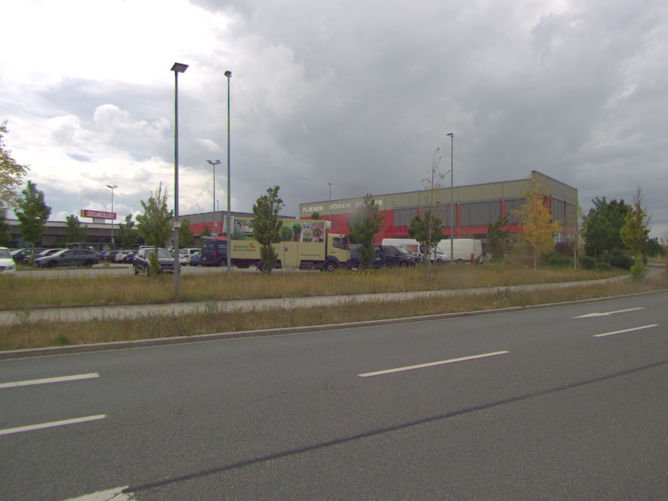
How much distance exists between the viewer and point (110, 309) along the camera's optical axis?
11343 mm

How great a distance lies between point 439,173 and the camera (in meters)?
23.4

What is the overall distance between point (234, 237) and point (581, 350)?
76.6ft

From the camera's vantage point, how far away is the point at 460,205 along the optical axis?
70727 millimetres

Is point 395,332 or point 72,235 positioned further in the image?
point 72,235

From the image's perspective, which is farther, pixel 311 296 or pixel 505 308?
pixel 311 296

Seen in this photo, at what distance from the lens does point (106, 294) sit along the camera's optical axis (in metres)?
13.2

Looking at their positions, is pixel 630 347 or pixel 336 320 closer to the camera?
pixel 630 347

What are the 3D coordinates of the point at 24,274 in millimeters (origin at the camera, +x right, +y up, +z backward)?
(-12149, -914, -17017)

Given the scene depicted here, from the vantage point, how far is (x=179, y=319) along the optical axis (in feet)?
33.3

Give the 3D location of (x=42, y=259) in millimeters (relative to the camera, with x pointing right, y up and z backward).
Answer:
(-21785, -631, -32426)

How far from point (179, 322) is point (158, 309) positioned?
237 centimetres

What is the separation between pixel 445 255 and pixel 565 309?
2516 cm

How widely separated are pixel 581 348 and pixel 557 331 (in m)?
2.06

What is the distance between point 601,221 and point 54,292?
52062mm

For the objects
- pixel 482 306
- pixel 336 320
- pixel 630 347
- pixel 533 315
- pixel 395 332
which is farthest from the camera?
pixel 482 306

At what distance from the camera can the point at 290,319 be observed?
33.1ft

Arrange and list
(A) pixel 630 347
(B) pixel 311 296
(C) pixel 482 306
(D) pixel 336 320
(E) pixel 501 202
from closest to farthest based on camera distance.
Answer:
1. (A) pixel 630 347
2. (D) pixel 336 320
3. (C) pixel 482 306
4. (B) pixel 311 296
5. (E) pixel 501 202

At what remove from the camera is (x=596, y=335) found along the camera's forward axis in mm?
8900

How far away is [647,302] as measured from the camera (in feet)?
52.0

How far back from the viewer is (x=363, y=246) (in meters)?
29.7

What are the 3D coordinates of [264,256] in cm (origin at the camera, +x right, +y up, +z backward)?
(-386, -34, -2471)

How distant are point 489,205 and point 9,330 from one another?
67.1 metres
